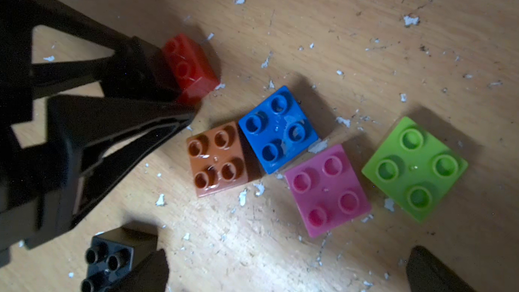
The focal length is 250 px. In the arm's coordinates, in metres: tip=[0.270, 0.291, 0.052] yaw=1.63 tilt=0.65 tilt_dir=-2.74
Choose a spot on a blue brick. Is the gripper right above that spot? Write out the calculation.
Blue brick: pixel (280, 133)
Where the gripper would land: (302, 230)
Offset right in the image ≈ -0.007 m
Offset up in the image ≈ 0.048 m
Image right, in the arm's axes = (cos(yaw), sin(yaw)) = (cos(1.63), sin(1.63)) = (-0.059, 0.998)
Image up, in the arm's axes = (-sin(yaw), cos(yaw)) = (-0.998, -0.059)
Move = offset right · image right + offset up · image up = -0.007 · (-0.059, 0.998) + 0.048 · (-0.998, -0.059) = (-0.047, -0.010) m
Goal = tip + move = (0.270, 0.291) + (-0.047, -0.010) = (0.223, 0.281) m
Length of the move = √((-0.047)² + (-0.010)²) = 0.048 m
Lined up (within 0.02 m)? 0.048 ≥ 0.02, so no
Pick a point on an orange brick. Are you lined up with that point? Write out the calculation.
Orange brick: pixel (215, 149)
Where the gripper would land: (302, 230)
Offset right in the image ≈ -0.044 m
Offset up in the image ≈ 0.041 m
Image right, in the arm's axes = (cos(yaw), sin(yaw)) = (cos(1.63), sin(1.63)) = (-0.059, 0.998)
Image up, in the arm's axes = (-sin(yaw), cos(yaw)) = (-0.998, -0.059)
Move = offset right · image right + offset up · image up = -0.044 · (-0.059, 0.998) + 0.041 · (-0.998, -0.059) = (-0.038, -0.046) m
Goal = tip + move = (0.270, 0.291) + (-0.038, -0.046) = (0.232, 0.245) m
Length of the move = √((-0.038)² + (-0.046)²) = 0.060 m
Lined up (within 0.02 m)? 0.060 ≥ 0.02, so no
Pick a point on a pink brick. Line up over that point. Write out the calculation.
Pink brick: pixel (325, 187)
Where the gripper would land: (302, 230)
Offset right in the image ≈ 0.014 m
Offset up in the image ≈ 0.024 m
Image right, in the arm's axes = (cos(yaw), sin(yaw)) = (cos(1.63), sin(1.63)) = (-0.059, 0.998)
Image up, in the arm's axes = (-sin(yaw), cos(yaw)) = (-0.998, -0.059)
Move = offset right · image right + offset up · image up = 0.014 · (-0.059, 0.998) + 0.024 · (-0.998, -0.059) = (-0.025, 0.013) m
Goal = tip + move = (0.270, 0.291) + (-0.025, 0.013) = (0.245, 0.304) m
Length of the move = √((-0.025)² + 0.013²) = 0.028 m
Lined up before the move (within 0.02 m)? 0.028 ≥ 0.02, so no
